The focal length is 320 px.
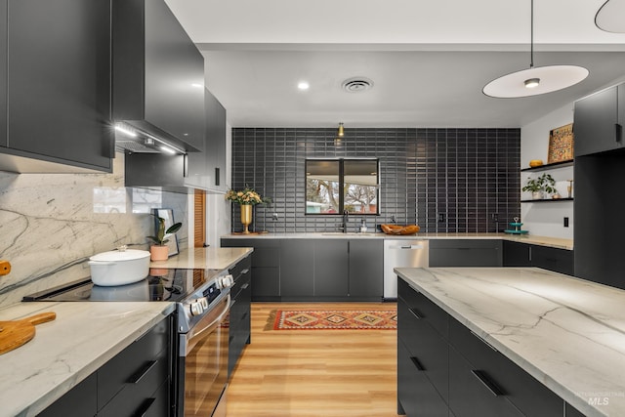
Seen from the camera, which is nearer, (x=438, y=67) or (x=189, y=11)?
(x=189, y=11)

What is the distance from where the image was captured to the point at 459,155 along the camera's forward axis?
4.70m

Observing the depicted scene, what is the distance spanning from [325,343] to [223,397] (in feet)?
3.99

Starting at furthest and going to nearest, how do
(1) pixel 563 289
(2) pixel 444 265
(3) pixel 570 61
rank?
(2) pixel 444 265 → (3) pixel 570 61 → (1) pixel 563 289

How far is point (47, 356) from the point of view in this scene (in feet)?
2.61

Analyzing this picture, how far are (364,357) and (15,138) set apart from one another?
2541 millimetres

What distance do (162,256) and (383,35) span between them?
89.0 inches

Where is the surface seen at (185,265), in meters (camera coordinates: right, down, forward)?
(-0.85, 0.38, 2.13)

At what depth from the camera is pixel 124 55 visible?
4.30ft

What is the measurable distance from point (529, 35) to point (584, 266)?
70.0 inches

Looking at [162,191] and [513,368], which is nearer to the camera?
[513,368]

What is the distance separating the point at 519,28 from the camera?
2.29m

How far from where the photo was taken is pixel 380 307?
13.0ft

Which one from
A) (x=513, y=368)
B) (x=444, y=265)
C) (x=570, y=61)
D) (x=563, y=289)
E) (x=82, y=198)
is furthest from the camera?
(x=444, y=265)

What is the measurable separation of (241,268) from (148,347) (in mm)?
1430

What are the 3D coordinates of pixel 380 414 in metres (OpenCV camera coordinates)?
(0.40, 1.21, 1.89)

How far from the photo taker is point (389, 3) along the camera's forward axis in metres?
2.17

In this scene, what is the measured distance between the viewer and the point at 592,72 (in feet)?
9.28

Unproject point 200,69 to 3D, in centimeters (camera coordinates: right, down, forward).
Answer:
(-70, -87, 202)

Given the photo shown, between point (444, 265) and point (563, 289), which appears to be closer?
point (563, 289)

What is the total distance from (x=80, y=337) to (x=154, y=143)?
1.10 meters

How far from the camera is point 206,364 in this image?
5.13 feet

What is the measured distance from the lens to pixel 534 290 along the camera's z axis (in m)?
1.39
